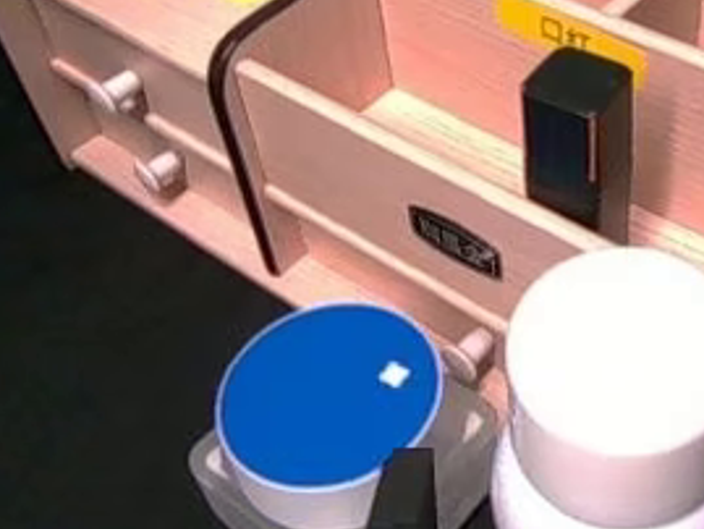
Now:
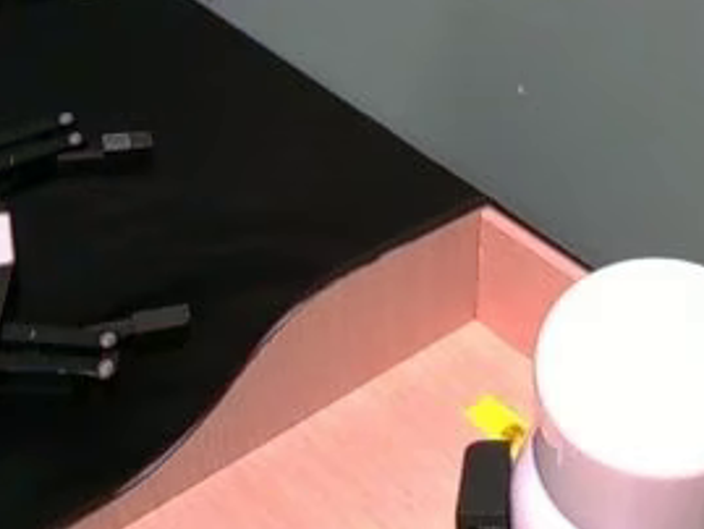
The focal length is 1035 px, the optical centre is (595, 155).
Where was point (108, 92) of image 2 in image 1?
out of view
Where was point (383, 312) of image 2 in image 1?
out of view
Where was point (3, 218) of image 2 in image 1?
out of view
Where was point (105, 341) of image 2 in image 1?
out of view
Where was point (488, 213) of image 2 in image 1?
out of view
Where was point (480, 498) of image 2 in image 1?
on the gripper
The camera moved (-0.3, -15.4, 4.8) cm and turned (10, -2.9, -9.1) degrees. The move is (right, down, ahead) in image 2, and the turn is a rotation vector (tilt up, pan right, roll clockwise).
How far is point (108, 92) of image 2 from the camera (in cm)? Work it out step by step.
Same point in image 1: out of view, so can't triangulate
Depth by eye ≈ 68.5 cm
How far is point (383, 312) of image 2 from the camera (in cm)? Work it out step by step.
Same point in image 1: out of view, so can't triangulate
Depth by eye ≈ 36.8 cm
